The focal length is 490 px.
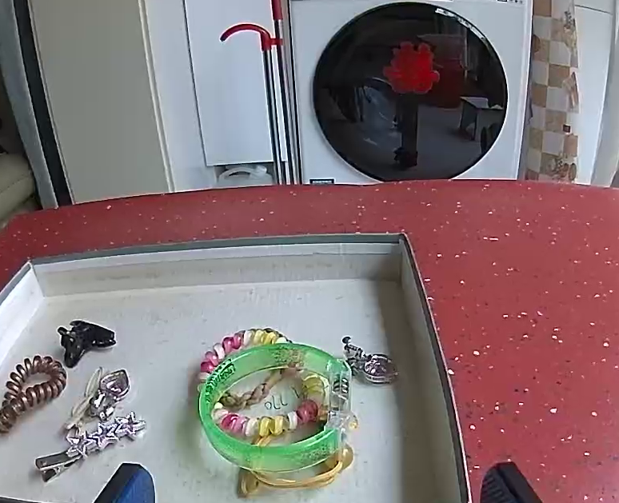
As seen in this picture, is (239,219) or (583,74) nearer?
(239,219)

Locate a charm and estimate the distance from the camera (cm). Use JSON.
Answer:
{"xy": [369, 364], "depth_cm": 25.9}

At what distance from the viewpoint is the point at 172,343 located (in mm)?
296

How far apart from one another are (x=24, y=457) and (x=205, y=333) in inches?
5.36

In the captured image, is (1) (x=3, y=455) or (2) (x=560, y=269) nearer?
(1) (x=3, y=455)

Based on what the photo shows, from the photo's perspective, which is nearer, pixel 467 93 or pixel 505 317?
pixel 505 317

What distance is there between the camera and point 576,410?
0.231m

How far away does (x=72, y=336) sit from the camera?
0.284 m

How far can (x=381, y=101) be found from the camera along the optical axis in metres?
1.210

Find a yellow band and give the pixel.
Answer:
(297,480)

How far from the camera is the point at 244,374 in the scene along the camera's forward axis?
9.74 inches

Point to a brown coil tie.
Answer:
(29, 392)

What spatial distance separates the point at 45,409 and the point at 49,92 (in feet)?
3.045

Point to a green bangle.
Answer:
(277, 408)

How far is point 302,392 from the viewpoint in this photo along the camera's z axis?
0.253 metres

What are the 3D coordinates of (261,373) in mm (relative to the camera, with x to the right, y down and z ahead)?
(-26, 67, 265)

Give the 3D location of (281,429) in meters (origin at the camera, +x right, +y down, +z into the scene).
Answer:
(-0.014, 0.083, 0.221)

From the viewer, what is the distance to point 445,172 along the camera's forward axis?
1.287 m

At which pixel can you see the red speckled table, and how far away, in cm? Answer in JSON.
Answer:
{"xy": [609, 356], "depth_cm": 26.6}

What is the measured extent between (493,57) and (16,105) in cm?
114.4

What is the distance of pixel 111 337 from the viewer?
28.9cm

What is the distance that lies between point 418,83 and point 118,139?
722 millimetres
